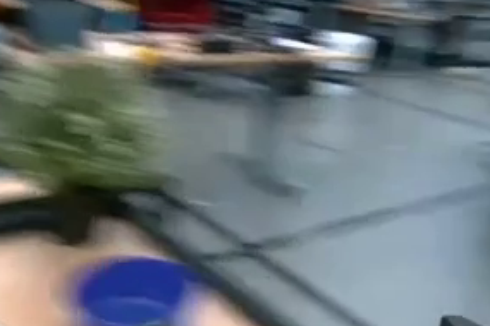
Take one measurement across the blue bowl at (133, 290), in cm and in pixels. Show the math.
Actual span ≈ 10.3 cm
Edges: (79, 309), (186, 294)
Apparent span = √((186 - 79)² + (309 - 294)²) = 108 px
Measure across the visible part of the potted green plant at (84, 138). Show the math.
Actual span ≈ 16.1 cm
Edges: (29, 65), (125, 191)
Apparent span = √((125 - 29)² + (191 - 65)²) = 158 px
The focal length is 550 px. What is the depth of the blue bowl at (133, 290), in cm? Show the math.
Depth = focal length × actual span / apparent span = 550 × 10.3 / 108 = 52.5 cm
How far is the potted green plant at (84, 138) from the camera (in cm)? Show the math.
Depth = focal length × actual span / apparent span = 550 × 16.1 / 158 = 56.0 cm
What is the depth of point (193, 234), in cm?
265.4
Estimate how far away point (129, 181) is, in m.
0.603
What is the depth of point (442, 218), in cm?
311.6
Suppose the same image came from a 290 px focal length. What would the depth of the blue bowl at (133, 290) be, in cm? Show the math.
Depth = focal length × actual span / apparent span = 290 × 10.3 / 108 = 27.7 cm
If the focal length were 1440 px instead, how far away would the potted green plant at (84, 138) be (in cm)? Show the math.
Depth = focal length × actual span / apparent span = 1440 × 16.1 / 158 = 146.7 cm
